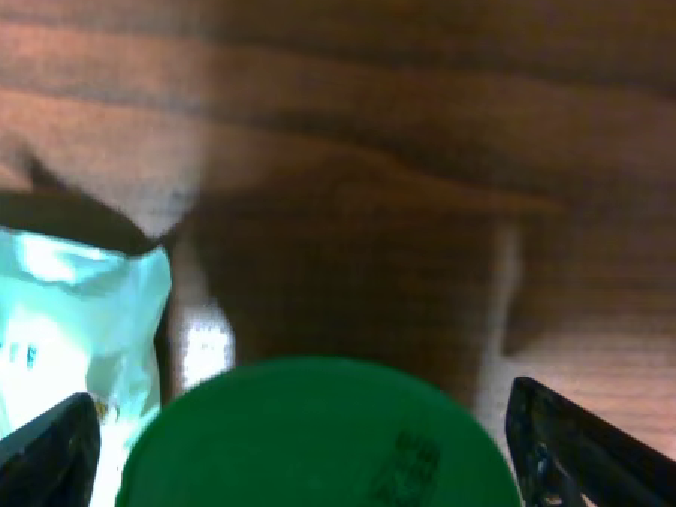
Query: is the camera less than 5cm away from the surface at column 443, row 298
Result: no
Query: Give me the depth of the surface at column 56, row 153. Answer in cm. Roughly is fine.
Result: ~10cm
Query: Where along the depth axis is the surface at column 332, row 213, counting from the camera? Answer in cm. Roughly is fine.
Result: ~10cm
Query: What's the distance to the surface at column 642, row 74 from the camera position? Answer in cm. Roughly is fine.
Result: ~9cm
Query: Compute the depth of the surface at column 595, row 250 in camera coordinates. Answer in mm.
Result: ~98mm
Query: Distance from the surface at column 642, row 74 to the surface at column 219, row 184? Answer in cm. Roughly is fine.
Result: ~8cm
